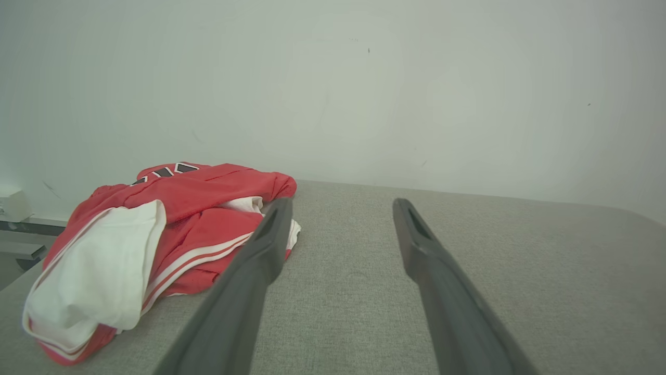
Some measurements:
Q: How long would a straight line from the surface at (401, 348) to the surface at (523, 274) be? Give it in cm. No need to be exact. Spell it out.
A: Nineteen centimetres
Q: From the viewpoint of this shot, is the surface at (480, 145) under 100 centimetres away? True or false?
A: True
Q: Quick one: how much further out is the surface at (562, 173) than the surface at (480, 210)? Give it in cm. No need to be exact. Spell it out.
A: Twenty-four centimetres
Q: Given 100 centimetres, is the surface at (388, 98) nearer the camera than that? True or false?
A: True
